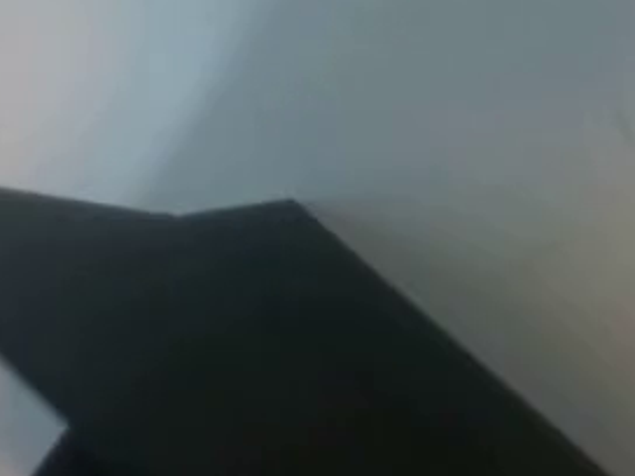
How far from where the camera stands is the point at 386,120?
0.681 feet

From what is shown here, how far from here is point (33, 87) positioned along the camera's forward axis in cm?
23.3

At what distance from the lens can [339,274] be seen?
20.0cm

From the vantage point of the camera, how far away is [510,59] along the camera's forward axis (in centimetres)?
19.8

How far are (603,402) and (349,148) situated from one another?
0.174 ft

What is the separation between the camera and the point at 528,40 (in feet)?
0.65

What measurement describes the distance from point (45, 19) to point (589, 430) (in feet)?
0.35

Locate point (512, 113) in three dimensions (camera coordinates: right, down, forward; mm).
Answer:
(27, -18, 199)

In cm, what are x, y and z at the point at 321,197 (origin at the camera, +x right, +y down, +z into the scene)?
(0.1, -0.6, 21.3)

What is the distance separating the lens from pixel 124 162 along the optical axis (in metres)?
0.23

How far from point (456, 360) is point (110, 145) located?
66mm

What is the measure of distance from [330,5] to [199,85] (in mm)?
25

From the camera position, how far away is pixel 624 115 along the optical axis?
192mm

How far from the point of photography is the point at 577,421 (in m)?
0.20

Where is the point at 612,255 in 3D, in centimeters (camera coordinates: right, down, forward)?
(4.1, 0.2, 19.5)

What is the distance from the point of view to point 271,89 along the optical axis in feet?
0.71

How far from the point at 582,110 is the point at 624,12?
0.047 feet

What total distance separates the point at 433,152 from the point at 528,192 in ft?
0.05
